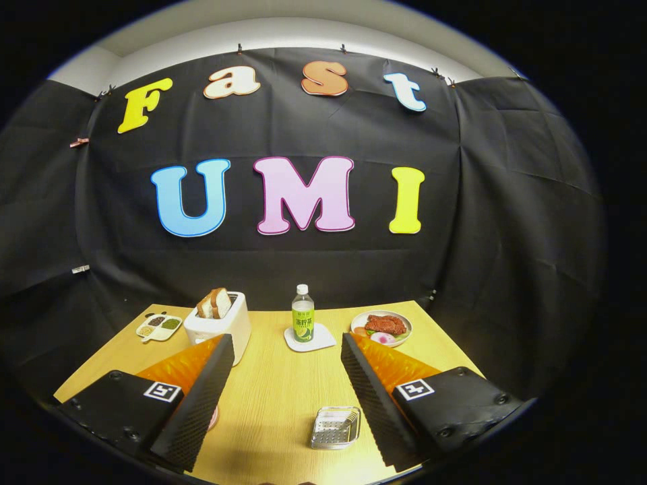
Query: How far back is the point at (216, 164) relative to the bottle at (302, 315), as seen by the camera (centimetres)?
Result: 14.9
Query: I want to know how far the toaster at (218, 322) is from the point at (216, 164). (in centimetres)
Result: 63.7
Query: Range to the table at (271, 397) (centimetres)?
Result: 37.1
